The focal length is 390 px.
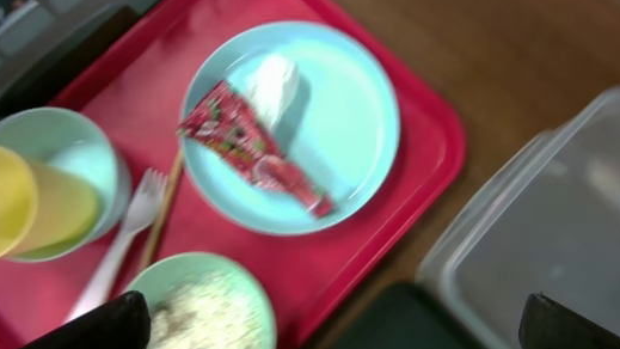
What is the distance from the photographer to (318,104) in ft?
1.135

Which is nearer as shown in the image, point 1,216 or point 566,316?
point 566,316

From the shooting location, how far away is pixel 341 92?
34.3cm

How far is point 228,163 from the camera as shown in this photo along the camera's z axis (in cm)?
31.4

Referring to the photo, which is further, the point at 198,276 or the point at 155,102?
the point at 155,102

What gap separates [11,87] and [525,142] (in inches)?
17.61

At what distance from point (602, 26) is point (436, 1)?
16.0cm

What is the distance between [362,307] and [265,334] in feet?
0.269

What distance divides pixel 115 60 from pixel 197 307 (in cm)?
23.0

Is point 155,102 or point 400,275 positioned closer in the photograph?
point 400,275

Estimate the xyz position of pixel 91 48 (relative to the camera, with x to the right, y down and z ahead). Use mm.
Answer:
(-198, -115, 361)

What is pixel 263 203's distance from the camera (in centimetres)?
33.7

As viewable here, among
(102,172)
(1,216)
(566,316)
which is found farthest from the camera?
(102,172)

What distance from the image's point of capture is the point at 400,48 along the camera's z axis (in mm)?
356

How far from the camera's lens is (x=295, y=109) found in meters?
0.346

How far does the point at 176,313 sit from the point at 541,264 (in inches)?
12.19

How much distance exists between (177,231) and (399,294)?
0.198m

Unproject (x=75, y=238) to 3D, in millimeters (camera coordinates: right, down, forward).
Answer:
(-183, 50, 314)

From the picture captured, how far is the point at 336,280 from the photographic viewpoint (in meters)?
0.328

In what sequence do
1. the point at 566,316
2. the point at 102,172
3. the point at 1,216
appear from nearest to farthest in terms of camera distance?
the point at 566,316 → the point at 1,216 → the point at 102,172

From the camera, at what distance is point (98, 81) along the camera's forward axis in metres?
0.359

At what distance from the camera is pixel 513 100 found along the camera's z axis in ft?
1.123

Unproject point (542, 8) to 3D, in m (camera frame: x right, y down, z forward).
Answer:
(0.223, -0.159, 0.353)
